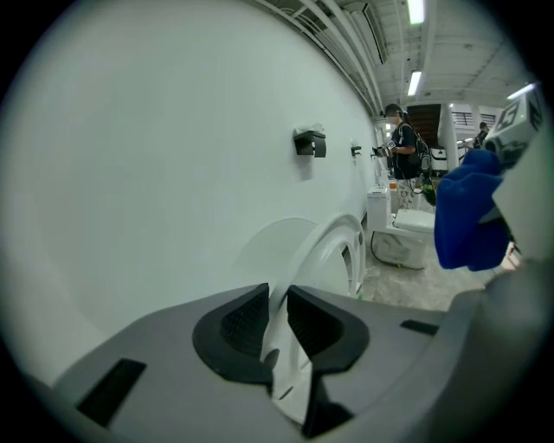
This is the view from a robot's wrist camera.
camera-to-spot at pixel column 324, row 143 distance - 63.9 centimeters
the spot at pixel column 216, row 270 z-depth - 41.0 centimeters
Distance (the spot at pixel column 372, row 193, the spot at pixel column 207, row 255) - 113.8 centimeters
